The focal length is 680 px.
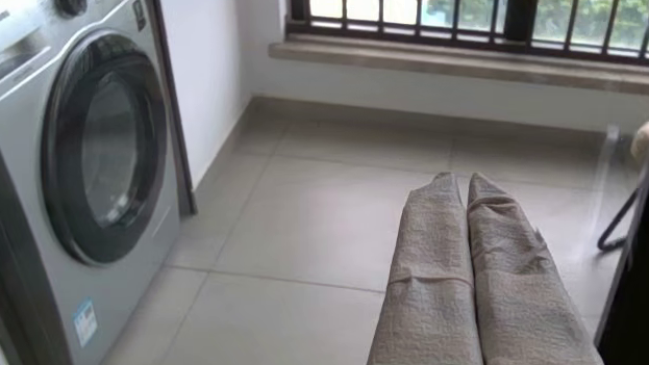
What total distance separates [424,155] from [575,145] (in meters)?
0.463

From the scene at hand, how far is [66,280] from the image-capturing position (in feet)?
4.279

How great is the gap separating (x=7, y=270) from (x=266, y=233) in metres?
0.678

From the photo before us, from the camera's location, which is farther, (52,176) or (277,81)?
(277,81)

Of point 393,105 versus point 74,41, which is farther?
point 393,105

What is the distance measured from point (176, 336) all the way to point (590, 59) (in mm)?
1385

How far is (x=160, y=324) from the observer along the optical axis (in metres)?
1.577

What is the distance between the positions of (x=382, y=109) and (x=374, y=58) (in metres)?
0.171

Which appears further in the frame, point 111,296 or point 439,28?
point 439,28

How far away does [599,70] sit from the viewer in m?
1.925

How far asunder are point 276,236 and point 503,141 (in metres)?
0.760

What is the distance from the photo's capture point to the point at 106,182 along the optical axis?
1399 mm

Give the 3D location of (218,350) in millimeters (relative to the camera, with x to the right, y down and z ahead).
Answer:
(-229, 376, 1510)

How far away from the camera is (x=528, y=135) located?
2035mm

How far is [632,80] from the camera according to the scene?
1875mm

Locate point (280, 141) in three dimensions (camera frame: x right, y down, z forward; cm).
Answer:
(-12.1, -11.3, 206.7)

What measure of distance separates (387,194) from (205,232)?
1.615 ft

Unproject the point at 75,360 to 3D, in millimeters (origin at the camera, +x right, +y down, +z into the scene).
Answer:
(-484, 354, 1374)

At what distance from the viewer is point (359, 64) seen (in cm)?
203.6

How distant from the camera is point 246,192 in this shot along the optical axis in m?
1.905

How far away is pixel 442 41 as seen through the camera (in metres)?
2.060
